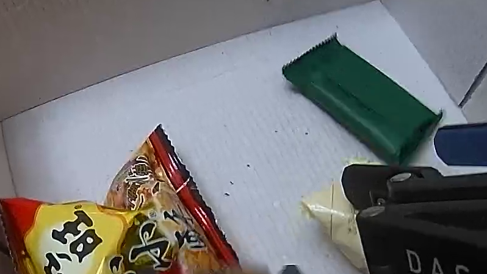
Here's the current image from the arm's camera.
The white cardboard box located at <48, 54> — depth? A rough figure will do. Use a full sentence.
Measured from the camera, the white cardboard box located at <48, 54> is 23 cm away.
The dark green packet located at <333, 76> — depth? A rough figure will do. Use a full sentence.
Measured from the camera, the dark green packet located at <333, 76> is 26 cm away.
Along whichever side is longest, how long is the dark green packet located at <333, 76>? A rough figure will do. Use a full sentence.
Judging from the image, the dark green packet located at <333, 76> is about 9 cm long.
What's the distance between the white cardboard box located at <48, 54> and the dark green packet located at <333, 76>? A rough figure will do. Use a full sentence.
Taking depth into account, the white cardboard box located at <48, 54> and the dark green packet located at <333, 76> are 16 cm apart.
